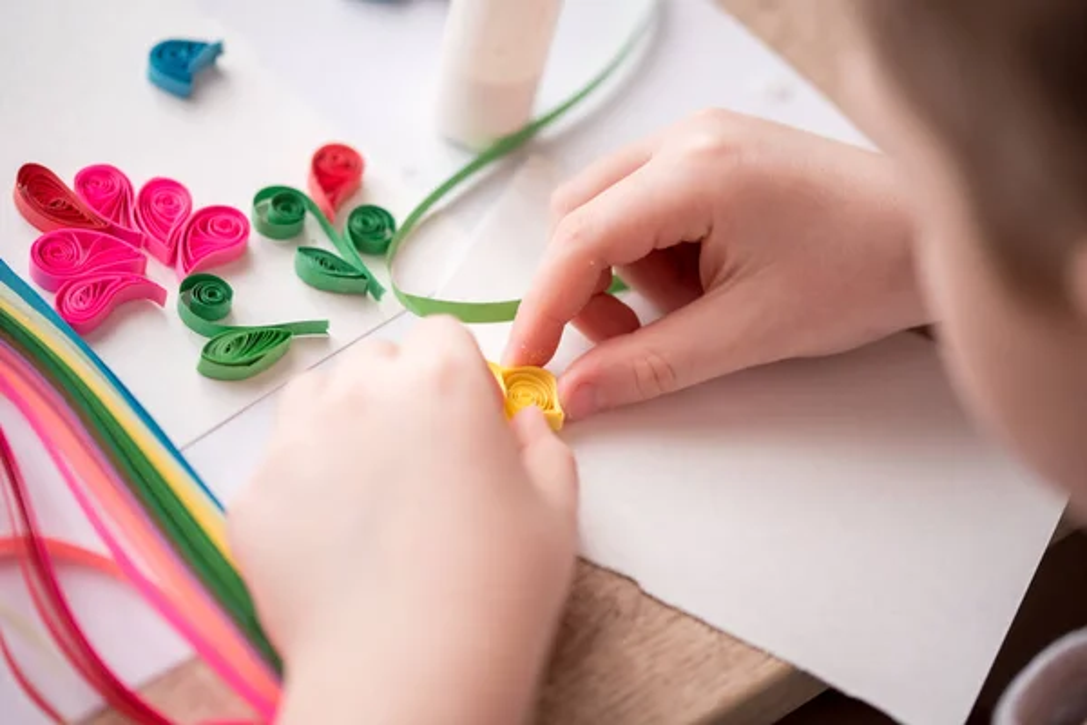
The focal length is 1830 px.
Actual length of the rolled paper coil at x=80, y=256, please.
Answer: 28 mm
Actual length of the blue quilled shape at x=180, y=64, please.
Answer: 23 mm
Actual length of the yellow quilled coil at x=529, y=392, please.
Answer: 23 mm
